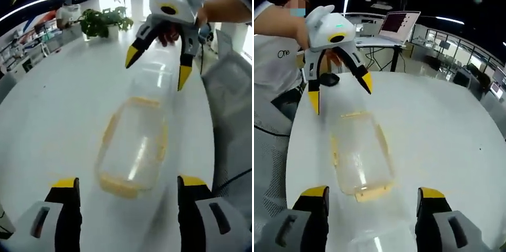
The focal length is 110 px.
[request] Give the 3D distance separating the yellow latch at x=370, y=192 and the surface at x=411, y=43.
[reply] 5.020 m
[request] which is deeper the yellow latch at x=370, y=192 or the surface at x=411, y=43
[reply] The surface at x=411, y=43
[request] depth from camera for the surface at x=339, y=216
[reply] 0.129 m
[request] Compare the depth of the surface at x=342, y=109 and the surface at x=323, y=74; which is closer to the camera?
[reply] The surface at x=342, y=109
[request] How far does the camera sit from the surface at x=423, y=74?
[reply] 2.952 m
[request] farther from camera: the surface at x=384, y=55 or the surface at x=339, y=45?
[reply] The surface at x=384, y=55
